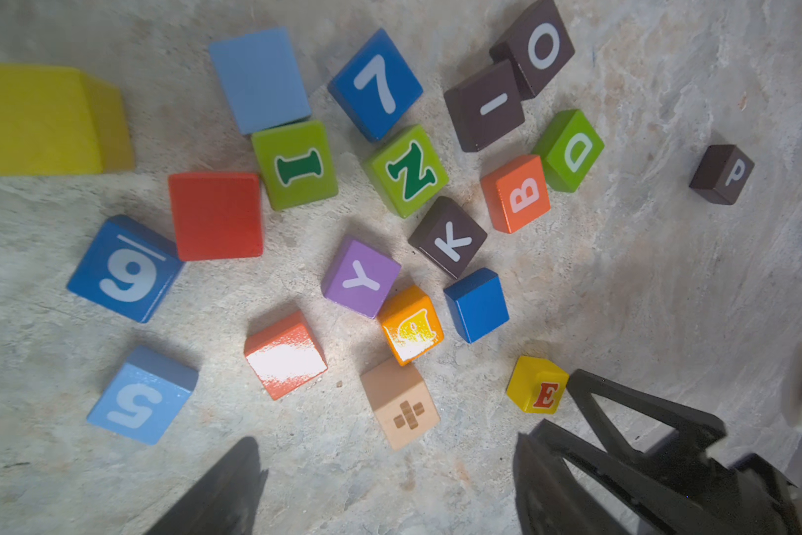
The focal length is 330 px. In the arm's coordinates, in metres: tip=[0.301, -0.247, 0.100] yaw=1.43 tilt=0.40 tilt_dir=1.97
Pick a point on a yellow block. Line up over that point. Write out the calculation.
Yellow block: pixel (539, 380)
Going straight down, the gripper lands at: (332, 318)
Gap right in the picture: about 0.128 m
Gap up in the picture: about -0.054 m
Picture right, in the arm's axes = (cos(yaw), sin(yaw)) = (cos(1.43), sin(1.43)) = (0.140, 0.990)
Picture up, in the arm's axes = (-sin(yaw), cos(yaw)) = (-0.990, 0.140)
Move = gap right * picture right + gap up * picture up = 0.128 * (0.140, 0.990) + (-0.054) * (-0.990, 0.140) = (0.071, 0.119) m
Target = tip + move = (0.301, -0.247) + (0.071, 0.119) = (0.372, -0.128) m
Distance to move = sqrt(0.071^2 + 0.119^2) = 0.139 m
Lined up before the move (within 0.02 m)? 0.139 >= 0.02, so no
